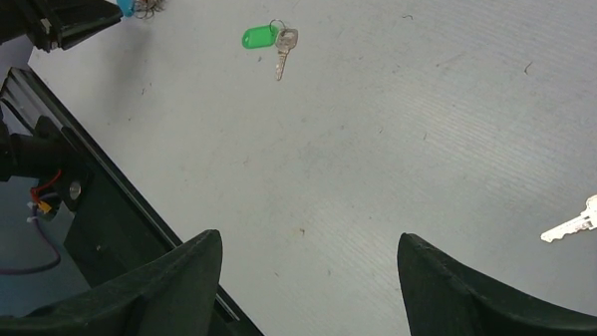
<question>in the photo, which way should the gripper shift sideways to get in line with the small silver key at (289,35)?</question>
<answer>left</answer>
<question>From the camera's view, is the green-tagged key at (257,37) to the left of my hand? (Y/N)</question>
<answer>Y</answer>
